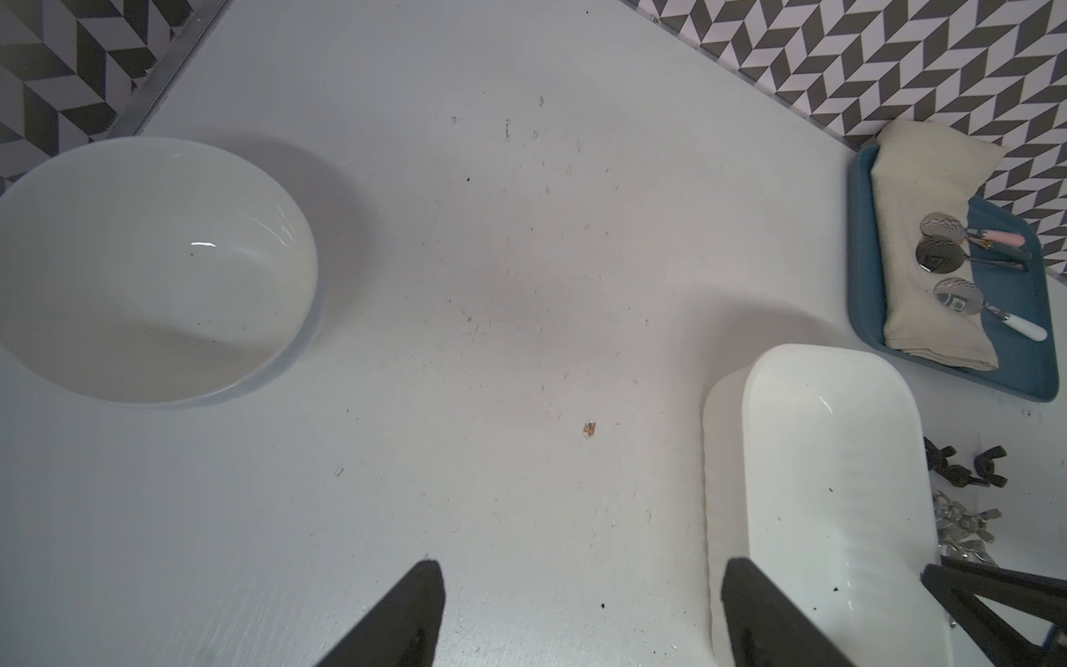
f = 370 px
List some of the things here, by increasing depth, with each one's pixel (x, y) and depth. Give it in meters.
- white bowl: [817, 474], 0.333 m
- metal spoon: [957, 294], 0.411 m
- metal spoon: [936, 254], 0.419 m
- beige cloth napkin: [920, 169], 0.421 m
- metal spoon: [937, 224], 0.428 m

